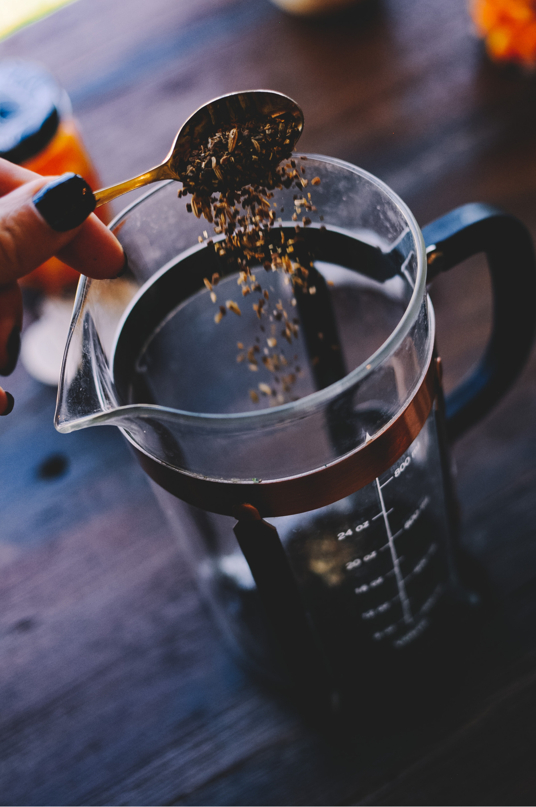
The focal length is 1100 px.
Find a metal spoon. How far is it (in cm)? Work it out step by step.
Location: (204, 130)
Edge pixels: (94, 196), (282, 93)
Span in pixels = sqrt((282 - 94)^2 + (196 - 93)^2) = 214 px
Real span: about 5.3 cm
Depth = focal length * real span / span in pixels = 1100 * 5.3 / 214 = 27.2 cm
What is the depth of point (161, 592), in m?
0.336
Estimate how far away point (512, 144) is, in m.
0.407
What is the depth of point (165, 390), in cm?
30.5
